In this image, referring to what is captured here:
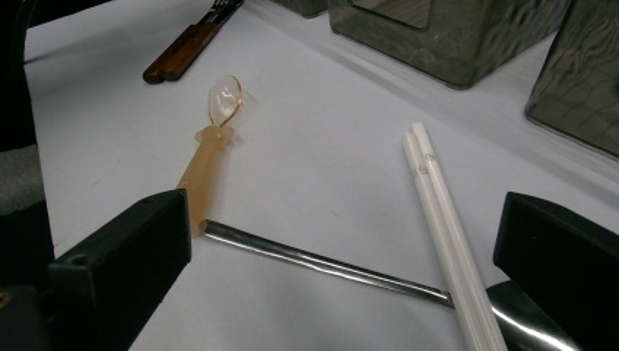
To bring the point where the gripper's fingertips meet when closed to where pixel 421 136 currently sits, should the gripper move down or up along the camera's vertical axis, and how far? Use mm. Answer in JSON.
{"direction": "up", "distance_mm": 29}

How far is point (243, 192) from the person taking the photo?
0.608 ft

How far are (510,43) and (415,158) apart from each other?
118 millimetres

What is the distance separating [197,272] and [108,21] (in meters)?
0.424

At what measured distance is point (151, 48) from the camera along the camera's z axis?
1.109ft

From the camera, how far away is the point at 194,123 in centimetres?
23.7

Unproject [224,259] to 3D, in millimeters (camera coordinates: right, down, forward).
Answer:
(-42, 42, 158)

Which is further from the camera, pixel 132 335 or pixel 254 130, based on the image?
pixel 254 130

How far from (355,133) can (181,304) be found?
0.136 metres

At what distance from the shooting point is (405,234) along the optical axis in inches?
5.97

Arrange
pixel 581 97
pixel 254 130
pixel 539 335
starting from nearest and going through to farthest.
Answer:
pixel 539 335, pixel 581 97, pixel 254 130

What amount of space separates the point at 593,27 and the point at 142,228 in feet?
0.647

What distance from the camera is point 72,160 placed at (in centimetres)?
23.1

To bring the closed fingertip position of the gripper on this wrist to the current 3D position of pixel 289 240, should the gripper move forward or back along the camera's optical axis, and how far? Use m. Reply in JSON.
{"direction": "forward", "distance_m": 0.047}

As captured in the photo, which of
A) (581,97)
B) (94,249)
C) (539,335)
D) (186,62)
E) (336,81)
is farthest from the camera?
(186,62)

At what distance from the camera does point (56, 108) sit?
11.15 inches

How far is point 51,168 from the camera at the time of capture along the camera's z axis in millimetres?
227

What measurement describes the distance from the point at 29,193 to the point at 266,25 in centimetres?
135.6

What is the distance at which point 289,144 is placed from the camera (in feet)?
0.677

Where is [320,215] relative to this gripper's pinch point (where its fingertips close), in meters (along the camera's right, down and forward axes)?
(-0.003, 0.014, 0.054)

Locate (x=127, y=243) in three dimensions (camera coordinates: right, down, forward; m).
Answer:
(-0.036, 0.013, 0.062)

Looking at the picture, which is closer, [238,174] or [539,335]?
[539,335]

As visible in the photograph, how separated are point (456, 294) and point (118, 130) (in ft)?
0.830

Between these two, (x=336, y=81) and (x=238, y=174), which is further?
(x=336, y=81)

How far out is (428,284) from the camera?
135 mm

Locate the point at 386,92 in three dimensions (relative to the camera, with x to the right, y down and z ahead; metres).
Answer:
(0.055, -0.059, 0.226)

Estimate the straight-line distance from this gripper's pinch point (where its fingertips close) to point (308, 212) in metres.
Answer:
0.058
